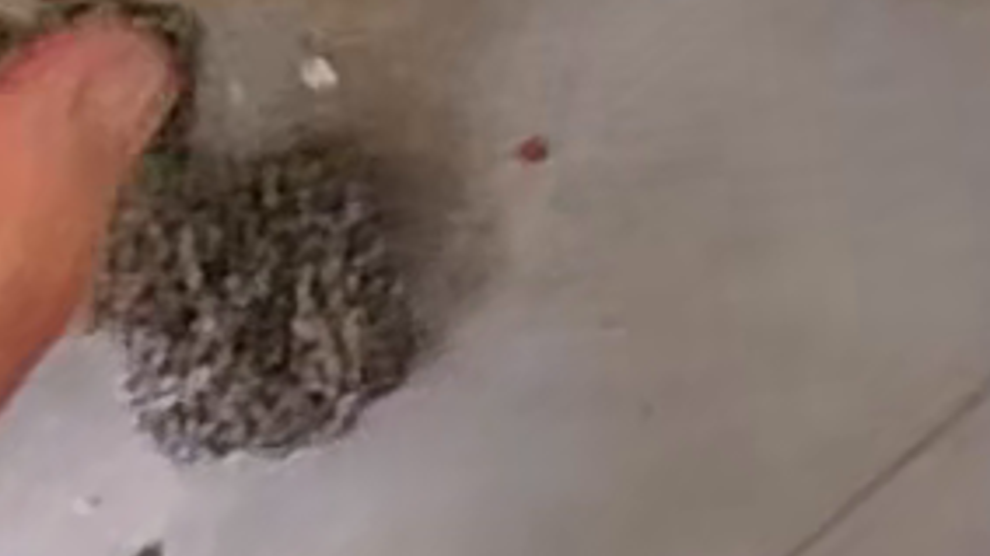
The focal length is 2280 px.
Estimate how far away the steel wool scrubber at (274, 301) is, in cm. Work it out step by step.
Endpoints: (92, 309), (414, 309)
Real size ~ 7.9 cm
Size in the image = 414 - 92 = 322 px
Depth = focal length * real size / size in the image = 2280 * 7.9 / 322 = 55.9 cm
